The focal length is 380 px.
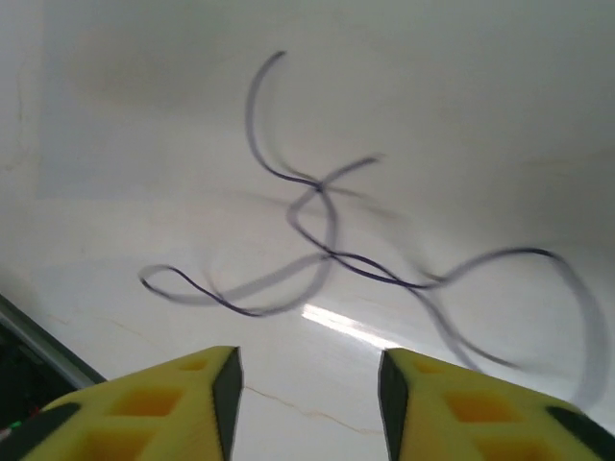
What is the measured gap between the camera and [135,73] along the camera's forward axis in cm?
25.9

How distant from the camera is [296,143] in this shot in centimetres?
19.3

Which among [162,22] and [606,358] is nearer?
[606,358]

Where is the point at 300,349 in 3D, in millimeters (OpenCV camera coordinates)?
(-3, 63, 201)

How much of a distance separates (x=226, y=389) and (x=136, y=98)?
0.241 meters

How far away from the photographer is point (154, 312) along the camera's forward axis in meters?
0.267

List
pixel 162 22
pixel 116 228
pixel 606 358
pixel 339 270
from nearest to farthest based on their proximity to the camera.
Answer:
1. pixel 606 358
2. pixel 339 270
3. pixel 162 22
4. pixel 116 228

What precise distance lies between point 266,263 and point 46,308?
27.4 cm

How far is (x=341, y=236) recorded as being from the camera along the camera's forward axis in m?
0.183

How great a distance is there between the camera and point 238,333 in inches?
8.84

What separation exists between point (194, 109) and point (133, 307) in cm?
15.3

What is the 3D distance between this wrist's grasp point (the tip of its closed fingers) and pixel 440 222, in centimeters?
9.2

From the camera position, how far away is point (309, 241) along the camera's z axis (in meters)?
0.193

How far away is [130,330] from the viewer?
28.4 cm

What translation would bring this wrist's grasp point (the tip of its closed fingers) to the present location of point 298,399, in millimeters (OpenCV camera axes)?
(-5, 58, 110)

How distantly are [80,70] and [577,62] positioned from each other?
1.075 ft

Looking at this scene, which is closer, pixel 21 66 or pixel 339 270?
pixel 339 270

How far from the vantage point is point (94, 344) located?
0.313 metres

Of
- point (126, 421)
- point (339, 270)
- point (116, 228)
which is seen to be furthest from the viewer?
point (116, 228)

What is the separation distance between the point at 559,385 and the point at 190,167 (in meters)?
0.216

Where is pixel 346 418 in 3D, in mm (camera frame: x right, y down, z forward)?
(21, 95, 189)

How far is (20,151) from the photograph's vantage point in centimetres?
36.3

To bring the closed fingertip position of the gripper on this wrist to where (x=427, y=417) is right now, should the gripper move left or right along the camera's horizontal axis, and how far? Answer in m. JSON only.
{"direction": "right", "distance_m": 0.019}

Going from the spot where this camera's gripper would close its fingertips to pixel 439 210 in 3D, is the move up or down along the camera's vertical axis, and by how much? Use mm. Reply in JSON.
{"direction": "up", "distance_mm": 42}

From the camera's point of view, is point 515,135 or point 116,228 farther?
point 116,228

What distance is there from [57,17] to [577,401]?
42.4 centimetres

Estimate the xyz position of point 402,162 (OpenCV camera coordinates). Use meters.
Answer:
(0.042, -0.030, 0.165)
